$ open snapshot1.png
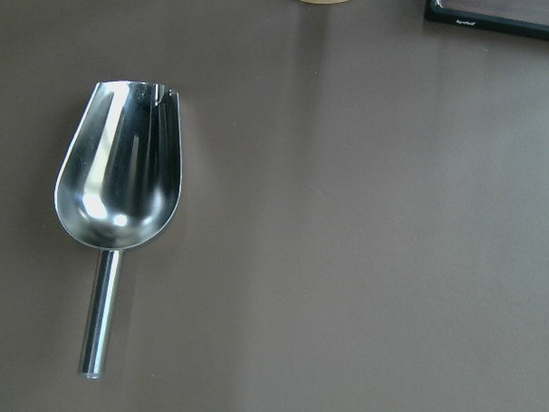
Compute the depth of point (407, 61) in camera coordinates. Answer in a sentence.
From where the picture was taken, point (407, 61) is about 35.7cm away.
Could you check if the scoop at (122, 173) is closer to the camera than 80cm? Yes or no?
yes
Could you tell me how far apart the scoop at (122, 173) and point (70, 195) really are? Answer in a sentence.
A string stretched from the scoop at (122, 173) to point (70, 195) would measure 4.3cm.
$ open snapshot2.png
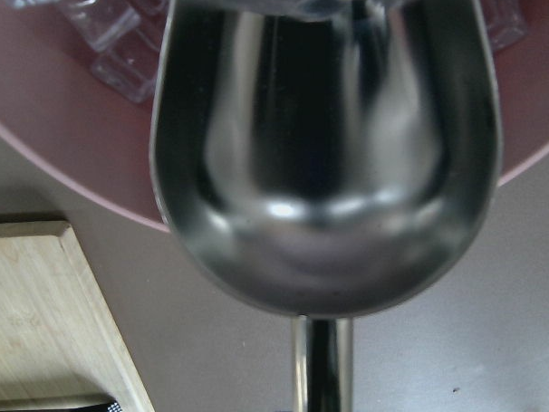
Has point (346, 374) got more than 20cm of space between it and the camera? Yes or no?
no
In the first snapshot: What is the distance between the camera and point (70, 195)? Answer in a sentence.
Relative to the camera, point (70, 195) sits at a depth of 33.4cm.
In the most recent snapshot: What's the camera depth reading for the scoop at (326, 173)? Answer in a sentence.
The distance between the lens and the scoop at (326, 173) is 13.0cm.
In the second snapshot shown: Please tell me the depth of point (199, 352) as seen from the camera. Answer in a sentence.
The z-distance from the camera to point (199, 352) is 33.5cm.
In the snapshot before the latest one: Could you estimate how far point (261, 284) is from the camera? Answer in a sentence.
The estimated depth of point (261, 284) from the camera is 35.8cm.
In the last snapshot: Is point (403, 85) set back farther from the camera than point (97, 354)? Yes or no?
no
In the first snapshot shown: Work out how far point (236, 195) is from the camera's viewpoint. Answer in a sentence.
The camera is separated from point (236, 195) by 36.0cm.
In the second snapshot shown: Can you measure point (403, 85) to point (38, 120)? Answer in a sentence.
The distance of point (403, 85) from point (38, 120) is about 11.6cm.
